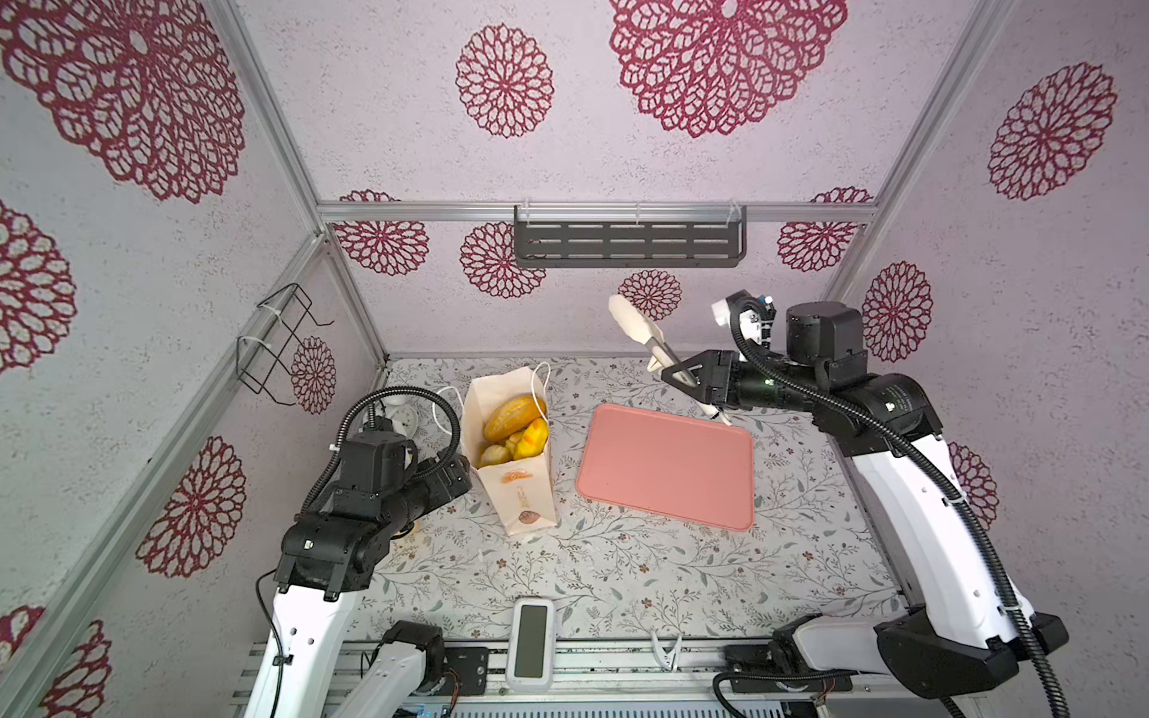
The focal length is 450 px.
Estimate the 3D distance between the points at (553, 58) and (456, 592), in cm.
96.7
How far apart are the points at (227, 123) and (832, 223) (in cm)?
117.4
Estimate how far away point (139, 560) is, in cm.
58.2
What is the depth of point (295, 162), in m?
0.854
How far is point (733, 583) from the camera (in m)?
0.858
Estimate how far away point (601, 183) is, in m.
0.918
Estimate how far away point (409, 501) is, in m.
0.546
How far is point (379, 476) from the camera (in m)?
0.482
